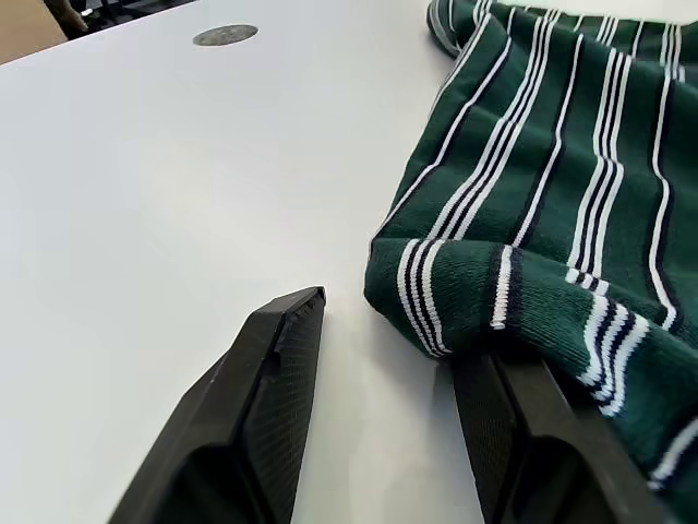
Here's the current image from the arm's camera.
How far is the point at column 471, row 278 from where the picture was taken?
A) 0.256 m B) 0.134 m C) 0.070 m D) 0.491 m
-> C
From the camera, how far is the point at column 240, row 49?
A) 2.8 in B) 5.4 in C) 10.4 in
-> C
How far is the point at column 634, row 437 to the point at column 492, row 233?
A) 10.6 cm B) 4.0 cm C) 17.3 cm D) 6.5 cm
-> D
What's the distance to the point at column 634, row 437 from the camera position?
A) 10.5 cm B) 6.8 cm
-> B
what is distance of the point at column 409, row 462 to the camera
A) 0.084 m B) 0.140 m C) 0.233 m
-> A
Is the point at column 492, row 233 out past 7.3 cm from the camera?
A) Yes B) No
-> A
